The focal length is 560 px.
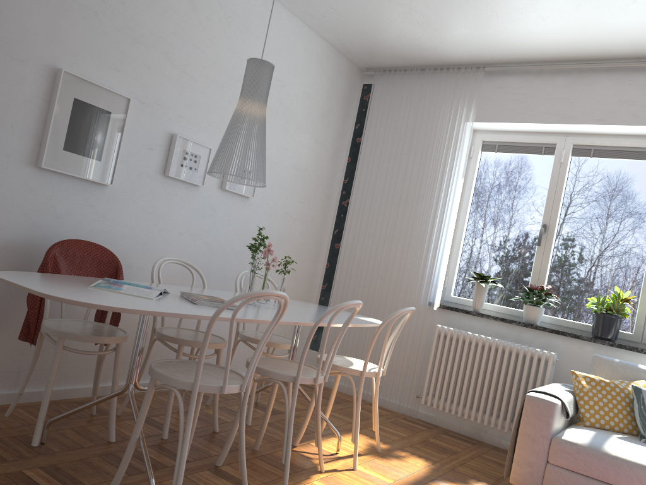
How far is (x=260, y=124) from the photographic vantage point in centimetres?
268

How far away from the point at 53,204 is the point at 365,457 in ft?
7.40

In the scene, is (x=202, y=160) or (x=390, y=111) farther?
(x=390, y=111)

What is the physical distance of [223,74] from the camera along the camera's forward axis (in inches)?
151

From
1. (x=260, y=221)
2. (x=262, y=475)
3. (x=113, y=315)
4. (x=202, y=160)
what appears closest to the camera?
(x=262, y=475)

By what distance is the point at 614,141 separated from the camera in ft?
13.7

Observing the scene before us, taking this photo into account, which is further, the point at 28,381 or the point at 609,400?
the point at 609,400

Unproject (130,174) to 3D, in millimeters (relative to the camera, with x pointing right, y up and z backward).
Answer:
(-1160, 467, -3367)

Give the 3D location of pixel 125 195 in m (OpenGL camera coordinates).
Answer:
(-1.19, 0.34, -3.36)

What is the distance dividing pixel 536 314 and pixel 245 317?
104 inches

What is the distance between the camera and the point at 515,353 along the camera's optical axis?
395 cm

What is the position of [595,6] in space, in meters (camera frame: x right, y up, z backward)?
(1.64, 1.48, -3.38)

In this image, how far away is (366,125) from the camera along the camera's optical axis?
504 cm

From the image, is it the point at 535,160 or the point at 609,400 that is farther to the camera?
the point at 535,160

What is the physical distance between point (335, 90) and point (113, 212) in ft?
7.95

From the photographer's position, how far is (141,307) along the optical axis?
199 cm

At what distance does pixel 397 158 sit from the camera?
4832mm

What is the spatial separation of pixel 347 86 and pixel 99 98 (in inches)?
100

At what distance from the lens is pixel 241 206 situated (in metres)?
4.19

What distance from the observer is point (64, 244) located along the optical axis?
114 inches

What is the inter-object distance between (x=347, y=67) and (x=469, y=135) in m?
1.32

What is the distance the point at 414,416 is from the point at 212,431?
6.13ft

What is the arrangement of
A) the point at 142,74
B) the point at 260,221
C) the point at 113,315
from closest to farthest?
the point at 113,315 → the point at 142,74 → the point at 260,221
